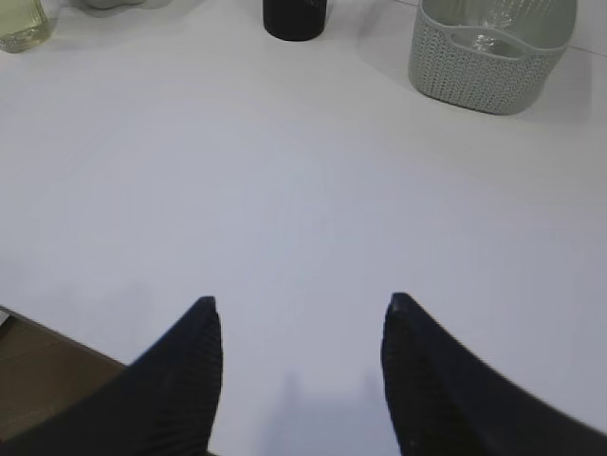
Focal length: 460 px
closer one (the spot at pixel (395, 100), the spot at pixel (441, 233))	spot at pixel (441, 233)
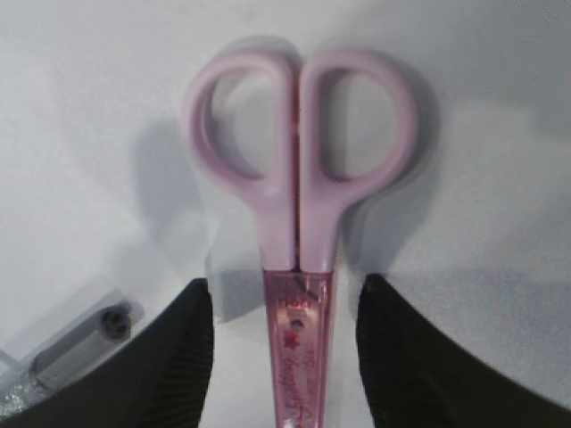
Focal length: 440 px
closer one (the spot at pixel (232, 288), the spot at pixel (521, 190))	spot at pixel (521, 190)
